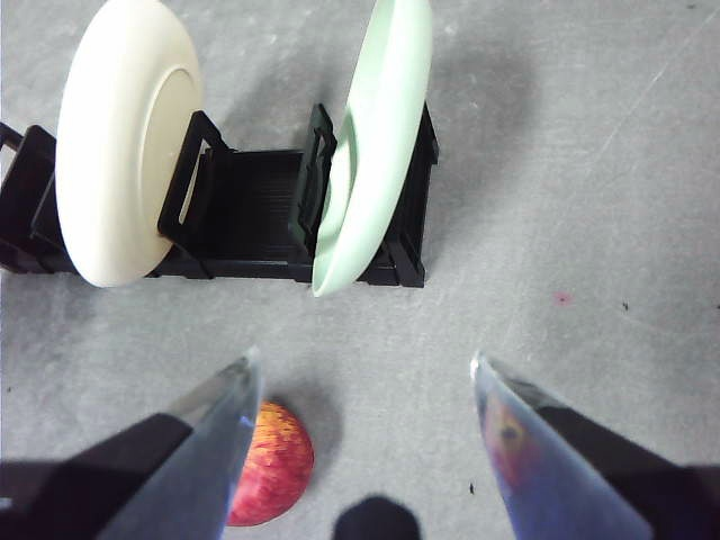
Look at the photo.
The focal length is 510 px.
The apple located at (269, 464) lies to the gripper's left.
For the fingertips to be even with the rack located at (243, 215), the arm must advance 11.9 inches.
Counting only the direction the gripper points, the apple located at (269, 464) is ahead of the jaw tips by 4.3 inches.
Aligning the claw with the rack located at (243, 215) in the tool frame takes 4.2 inches left and 1.6 inches down.
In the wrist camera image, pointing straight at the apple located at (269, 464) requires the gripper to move down.
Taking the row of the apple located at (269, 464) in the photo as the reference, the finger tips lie above it.
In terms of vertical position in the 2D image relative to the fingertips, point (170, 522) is further down.
